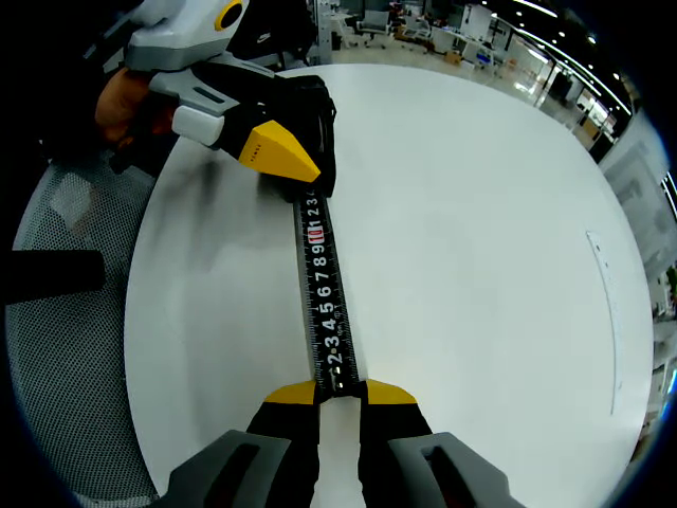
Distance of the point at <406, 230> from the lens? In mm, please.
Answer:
It's roughly 162 millimetres from the lens.
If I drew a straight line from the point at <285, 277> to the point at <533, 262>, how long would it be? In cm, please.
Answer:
22.1 centimetres
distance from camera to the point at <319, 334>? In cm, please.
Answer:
Roughly 11.7 centimetres.
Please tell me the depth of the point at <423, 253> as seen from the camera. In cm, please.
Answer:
Its depth is about 15.6 centimetres.
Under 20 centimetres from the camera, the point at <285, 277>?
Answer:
yes
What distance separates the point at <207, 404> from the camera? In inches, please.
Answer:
4.6 inches or so.
